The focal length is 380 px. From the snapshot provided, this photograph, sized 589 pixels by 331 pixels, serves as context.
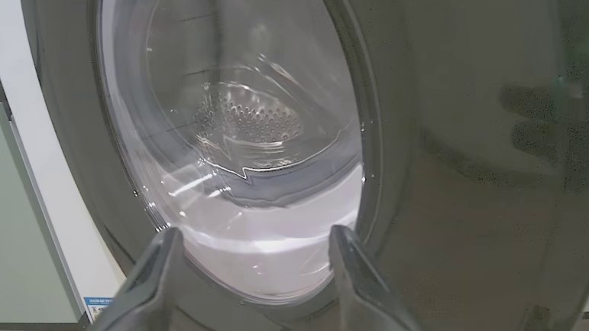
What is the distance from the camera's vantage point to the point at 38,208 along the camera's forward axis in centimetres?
49.4

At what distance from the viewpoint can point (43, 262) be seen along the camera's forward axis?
1.769 ft

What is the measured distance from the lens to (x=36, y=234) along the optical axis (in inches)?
20.28

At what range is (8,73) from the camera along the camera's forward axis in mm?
405

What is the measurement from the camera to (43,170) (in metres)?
0.467

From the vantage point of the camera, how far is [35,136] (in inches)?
17.50
